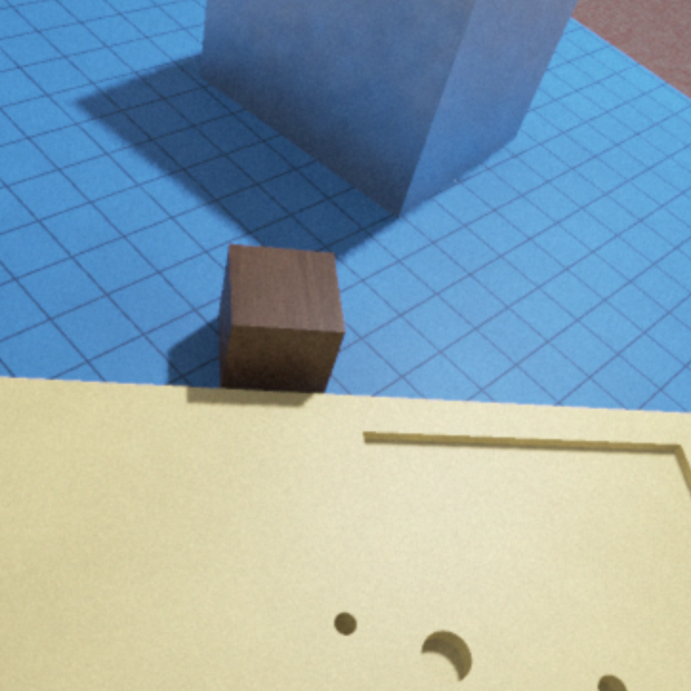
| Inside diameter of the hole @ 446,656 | 1.1 cm |
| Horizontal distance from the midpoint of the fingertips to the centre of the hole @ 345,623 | 4.5 cm |
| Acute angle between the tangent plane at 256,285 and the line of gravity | 90 deg |
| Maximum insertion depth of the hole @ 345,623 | 0.5 cm |
